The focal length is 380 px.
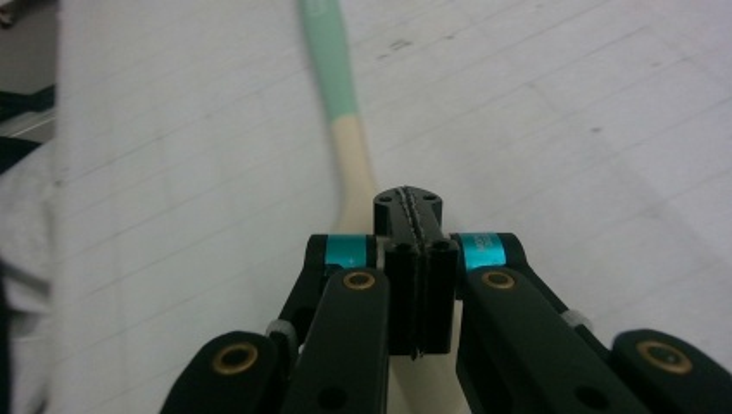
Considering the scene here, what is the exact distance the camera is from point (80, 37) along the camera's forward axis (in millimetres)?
220

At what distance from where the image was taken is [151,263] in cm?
13.6

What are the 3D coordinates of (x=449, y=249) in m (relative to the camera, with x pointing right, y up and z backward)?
(0.017, -0.008, -0.075)

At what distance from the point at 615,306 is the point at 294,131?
12.1cm

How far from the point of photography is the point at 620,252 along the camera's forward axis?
101mm

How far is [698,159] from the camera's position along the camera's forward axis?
10.8 cm

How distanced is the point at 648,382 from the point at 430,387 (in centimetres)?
4.8

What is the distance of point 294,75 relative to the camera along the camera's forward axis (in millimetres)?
165

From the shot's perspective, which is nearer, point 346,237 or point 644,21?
point 346,237

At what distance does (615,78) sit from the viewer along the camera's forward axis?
12.9cm

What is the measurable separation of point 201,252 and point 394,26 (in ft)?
0.408

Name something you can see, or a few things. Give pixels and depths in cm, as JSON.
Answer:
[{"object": "green handle", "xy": [334, 59], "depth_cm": 16.3}]

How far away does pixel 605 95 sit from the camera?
12.7cm

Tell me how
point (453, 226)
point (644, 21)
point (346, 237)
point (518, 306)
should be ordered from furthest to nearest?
point (644, 21)
point (453, 226)
point (346, 237)
point (518, 306)

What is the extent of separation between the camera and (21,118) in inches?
52.45

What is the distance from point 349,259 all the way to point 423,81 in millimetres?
92

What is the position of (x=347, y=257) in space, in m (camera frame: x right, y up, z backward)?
(-0.004, -0.011, -0.084)

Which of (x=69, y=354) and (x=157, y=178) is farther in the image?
(x=157, y=178)
